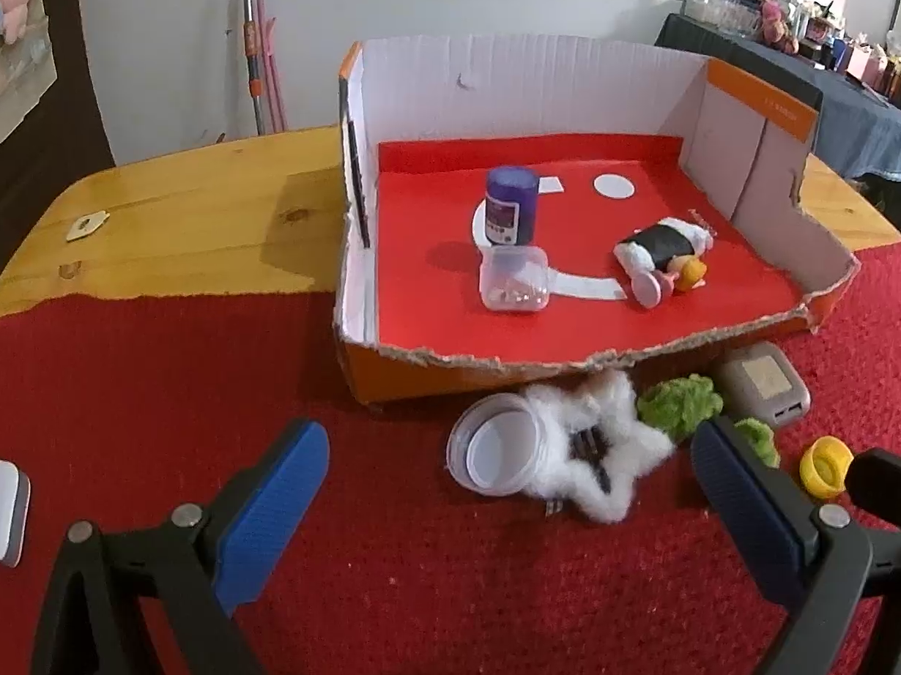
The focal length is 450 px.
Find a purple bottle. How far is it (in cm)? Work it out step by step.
Location: (510, 189)
Edges: (512, 166), (512, 244)
Size in pixels = 244 − 166 = 78 px
Physical size ≈ 4.0 cm
Depth = focal length × physical size / size in pixels = 450 × 4.0 / 78 = 23.1 cm
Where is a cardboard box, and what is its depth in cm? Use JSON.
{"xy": [433, 110], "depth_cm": 30.2}
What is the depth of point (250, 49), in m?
0.896
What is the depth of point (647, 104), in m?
0.332
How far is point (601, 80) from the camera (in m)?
0.314
